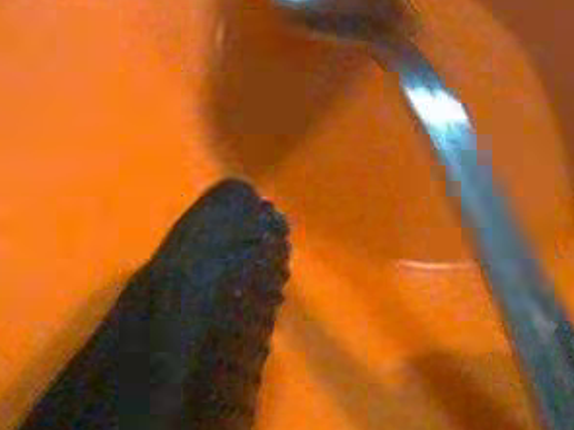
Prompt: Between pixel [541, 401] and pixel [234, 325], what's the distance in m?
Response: 0.038 m

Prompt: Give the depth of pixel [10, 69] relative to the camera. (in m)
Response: 0.105 m

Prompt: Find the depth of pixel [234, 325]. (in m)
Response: 0.079 m

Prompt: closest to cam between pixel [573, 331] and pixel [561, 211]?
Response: Pixel [573, 331]

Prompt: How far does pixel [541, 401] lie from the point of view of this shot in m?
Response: 0.090 m

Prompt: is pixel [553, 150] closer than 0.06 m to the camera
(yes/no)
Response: No

